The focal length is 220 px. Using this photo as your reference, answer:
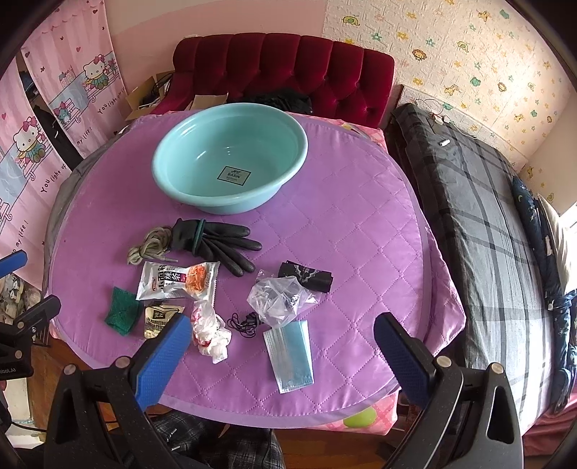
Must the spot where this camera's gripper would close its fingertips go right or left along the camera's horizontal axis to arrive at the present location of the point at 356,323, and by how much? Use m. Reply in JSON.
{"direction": "right", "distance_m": 0.106}

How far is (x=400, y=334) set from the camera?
84mm

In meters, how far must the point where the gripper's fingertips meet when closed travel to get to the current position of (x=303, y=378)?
0.16

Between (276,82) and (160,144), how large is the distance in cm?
94.0

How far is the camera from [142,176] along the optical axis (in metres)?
0.41

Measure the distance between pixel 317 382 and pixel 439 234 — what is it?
30.68 inches

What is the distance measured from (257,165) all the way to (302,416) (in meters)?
0.46

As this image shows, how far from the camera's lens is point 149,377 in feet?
0.21

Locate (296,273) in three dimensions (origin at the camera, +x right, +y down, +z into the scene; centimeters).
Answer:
(1.6, 3.2, 31.5)

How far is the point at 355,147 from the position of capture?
1.556 ft

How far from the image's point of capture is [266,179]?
1.366ft

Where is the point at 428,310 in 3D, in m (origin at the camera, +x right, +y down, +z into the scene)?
(0.250, 0.104, 0.316)

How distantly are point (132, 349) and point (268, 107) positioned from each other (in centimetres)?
51.6

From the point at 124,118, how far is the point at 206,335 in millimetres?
1787

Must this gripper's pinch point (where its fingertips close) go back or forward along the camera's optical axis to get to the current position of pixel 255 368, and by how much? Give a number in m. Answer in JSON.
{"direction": "forward", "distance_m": 0.154}

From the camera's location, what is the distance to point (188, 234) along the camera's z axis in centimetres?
31.9

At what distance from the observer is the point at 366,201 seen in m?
0.40

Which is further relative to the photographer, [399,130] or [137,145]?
[399,130]

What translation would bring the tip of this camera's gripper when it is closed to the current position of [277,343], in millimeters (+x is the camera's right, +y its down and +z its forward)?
(-11, 90, 155)

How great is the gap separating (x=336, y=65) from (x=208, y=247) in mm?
1155

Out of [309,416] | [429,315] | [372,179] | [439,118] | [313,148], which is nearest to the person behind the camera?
[309,416]

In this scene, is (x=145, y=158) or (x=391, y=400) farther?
(x=145, y=158)

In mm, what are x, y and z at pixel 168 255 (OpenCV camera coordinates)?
(-202, 8, 348)

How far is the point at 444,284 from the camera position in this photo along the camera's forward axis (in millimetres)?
312

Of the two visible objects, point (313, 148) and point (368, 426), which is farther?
point (313, 148)

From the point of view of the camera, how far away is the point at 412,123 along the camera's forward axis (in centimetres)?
96.1

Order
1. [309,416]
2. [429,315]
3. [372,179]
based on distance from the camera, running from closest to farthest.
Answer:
[309,416]
[429,315]
[372,179]
